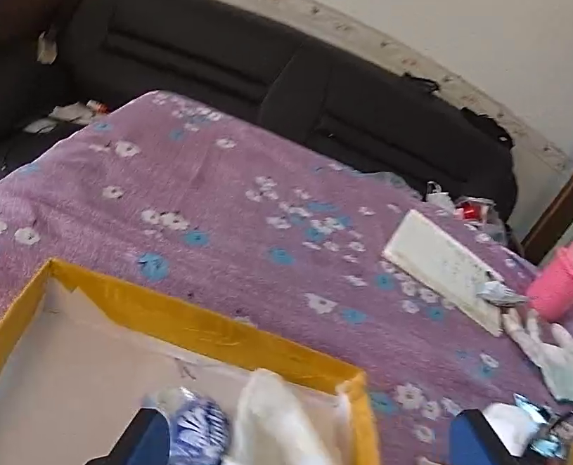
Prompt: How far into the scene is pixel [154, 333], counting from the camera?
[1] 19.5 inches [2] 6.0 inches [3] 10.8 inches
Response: 3

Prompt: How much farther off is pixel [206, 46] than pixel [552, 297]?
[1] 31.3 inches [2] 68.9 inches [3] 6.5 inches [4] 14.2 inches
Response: 1

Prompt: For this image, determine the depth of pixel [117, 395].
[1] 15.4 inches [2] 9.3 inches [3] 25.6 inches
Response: 2

